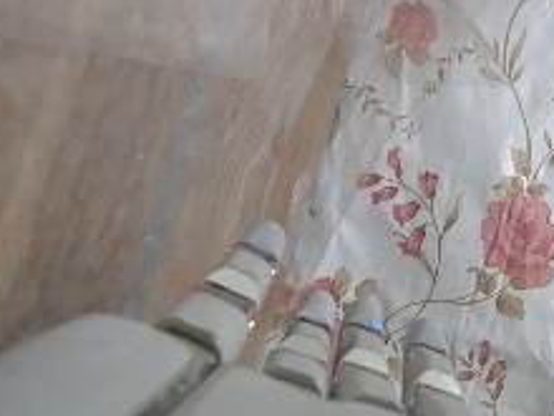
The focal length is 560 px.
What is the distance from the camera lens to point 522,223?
0.490 metres

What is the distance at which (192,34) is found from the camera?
0.246 meters

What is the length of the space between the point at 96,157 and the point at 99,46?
3.3 cm

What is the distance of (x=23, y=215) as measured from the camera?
18.5 centimetres

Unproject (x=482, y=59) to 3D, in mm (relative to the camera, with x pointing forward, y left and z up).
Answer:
(517, -196, 132)

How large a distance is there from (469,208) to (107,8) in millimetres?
387

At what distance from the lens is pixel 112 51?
0.662 feet

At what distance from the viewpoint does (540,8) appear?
513 millimetres

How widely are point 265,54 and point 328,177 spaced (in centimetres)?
22.9

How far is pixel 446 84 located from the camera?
52.0 centimetres

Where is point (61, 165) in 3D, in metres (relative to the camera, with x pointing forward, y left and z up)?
(0.194, 0.059, 0.010)

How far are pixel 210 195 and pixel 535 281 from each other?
330 millimetres

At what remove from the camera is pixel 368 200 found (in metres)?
0.531

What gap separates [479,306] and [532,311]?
5.0 centimetres

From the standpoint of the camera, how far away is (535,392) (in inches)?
18.76

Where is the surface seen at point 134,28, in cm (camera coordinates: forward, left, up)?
(20.9, 4.2, 5.2)

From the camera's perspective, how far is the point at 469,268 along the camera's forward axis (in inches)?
19.62

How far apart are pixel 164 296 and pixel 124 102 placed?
99 mm
